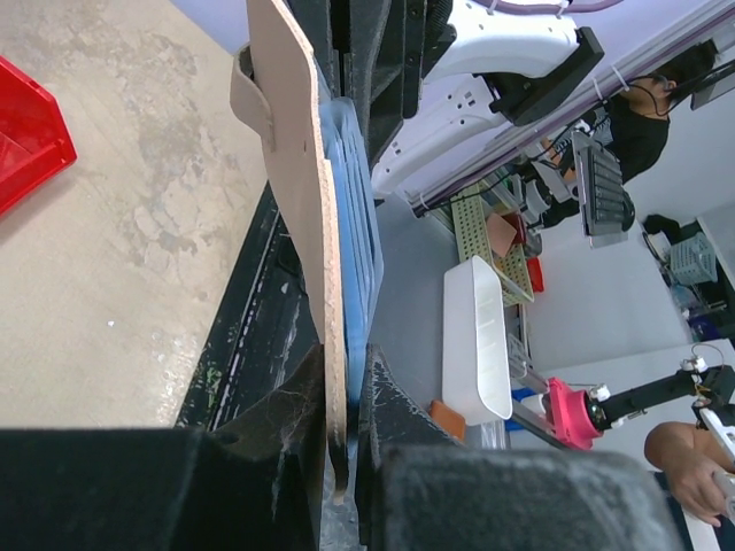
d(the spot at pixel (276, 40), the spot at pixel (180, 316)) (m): 0.429
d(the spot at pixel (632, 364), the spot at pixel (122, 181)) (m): 2.583
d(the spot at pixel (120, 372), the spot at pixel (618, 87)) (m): 0.833
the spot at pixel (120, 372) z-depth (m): 0.429
